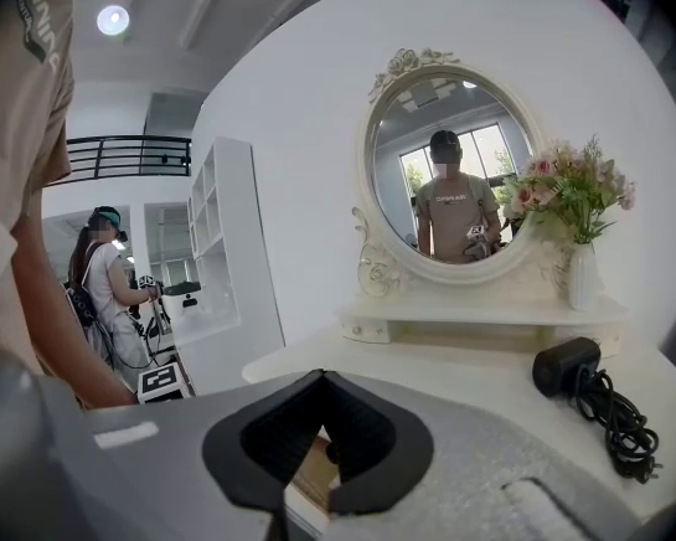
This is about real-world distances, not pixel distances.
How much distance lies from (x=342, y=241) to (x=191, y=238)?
157.0 centimetres

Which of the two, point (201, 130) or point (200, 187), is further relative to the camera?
point (201, 130)

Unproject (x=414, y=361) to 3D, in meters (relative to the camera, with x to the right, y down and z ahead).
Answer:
(0.176, 0.203, 0.382)

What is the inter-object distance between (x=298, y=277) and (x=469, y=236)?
2.354ft

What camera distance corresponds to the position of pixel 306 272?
2.784 feet

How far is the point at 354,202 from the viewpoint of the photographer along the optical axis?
0.623 metres

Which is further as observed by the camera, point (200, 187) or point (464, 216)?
point (200, 187)

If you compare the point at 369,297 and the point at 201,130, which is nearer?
the point at 369,297

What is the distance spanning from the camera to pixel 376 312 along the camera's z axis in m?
0.511

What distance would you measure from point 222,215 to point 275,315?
2.161ft

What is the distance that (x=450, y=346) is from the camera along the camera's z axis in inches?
15.83

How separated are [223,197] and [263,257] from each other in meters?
0.408

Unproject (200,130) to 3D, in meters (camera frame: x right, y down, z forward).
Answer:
(-1.802, -1.923, 1.837)

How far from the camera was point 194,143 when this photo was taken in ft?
6.846

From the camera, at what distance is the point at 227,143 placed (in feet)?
2.993

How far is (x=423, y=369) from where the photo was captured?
347mm

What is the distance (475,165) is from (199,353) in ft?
4.167

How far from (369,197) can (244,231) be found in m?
0.751

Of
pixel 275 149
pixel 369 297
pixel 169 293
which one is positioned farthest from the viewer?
pixel 169 293

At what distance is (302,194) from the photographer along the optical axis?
2.592ft

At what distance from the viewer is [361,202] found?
22.87 inches

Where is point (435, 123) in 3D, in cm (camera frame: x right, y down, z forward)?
(27.8, -41.2, 42.6)

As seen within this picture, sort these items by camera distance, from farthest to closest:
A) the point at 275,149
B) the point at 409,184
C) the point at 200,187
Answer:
1. the point at 200,187
2. the point at 275,149
3. the point at 409,184
